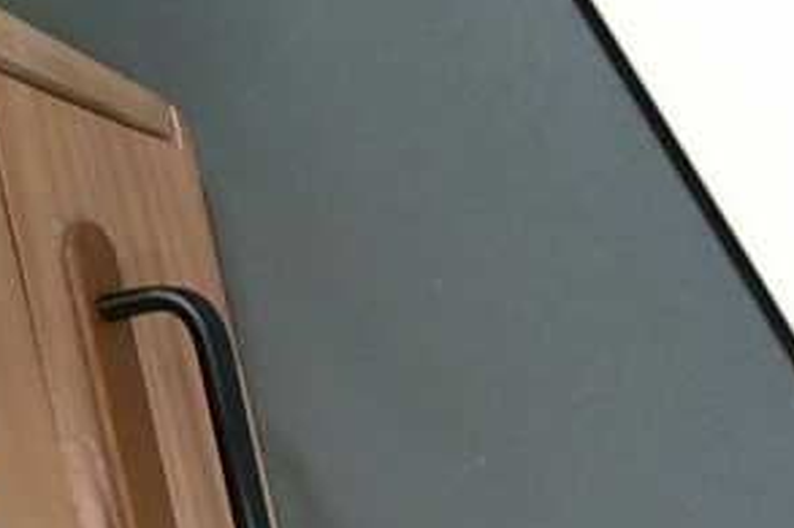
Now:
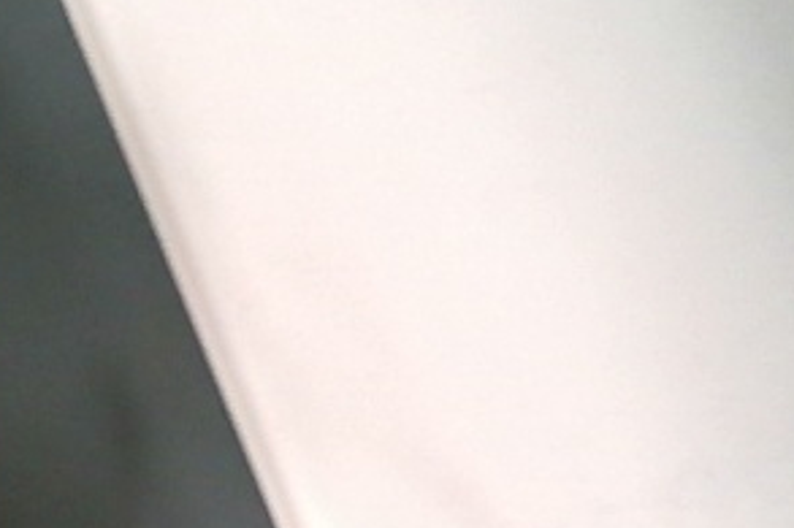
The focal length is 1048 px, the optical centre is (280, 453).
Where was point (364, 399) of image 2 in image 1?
out of view
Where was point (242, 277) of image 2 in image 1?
[731, 108]
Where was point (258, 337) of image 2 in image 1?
[756, 169]
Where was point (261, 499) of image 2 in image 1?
[775, 337]
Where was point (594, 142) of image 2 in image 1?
out of view
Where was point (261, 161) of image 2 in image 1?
out of view
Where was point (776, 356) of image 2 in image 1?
out of view
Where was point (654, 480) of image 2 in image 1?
out of view
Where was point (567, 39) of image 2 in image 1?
out of view
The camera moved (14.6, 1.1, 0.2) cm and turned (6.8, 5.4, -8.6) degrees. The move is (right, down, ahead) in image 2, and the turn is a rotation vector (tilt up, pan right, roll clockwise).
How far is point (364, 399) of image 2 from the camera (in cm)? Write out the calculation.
Same point in image 1: out of view, so can't triangulate
Depth by eye ≈ 37.1 cm
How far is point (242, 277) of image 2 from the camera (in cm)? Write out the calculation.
Same point in image 1: (731, 108)
Lens distortion: small
Corrected for the turn = (731, 108) rotated by (-6.8, -5.4, 8.6) degrees = (642, 310)
Shift in x = 642 - 242 = 400 px
Pixels from centre = 642 - 280 = 362 px
Depth = (focal length · move right - pixels from centre · move ahead) / shift = (1048 · 14.6 - 362 · 0.2) / 400 = (15300.8 - 72.4) / 400 = 15228.4 / 400 = 38.1 cm
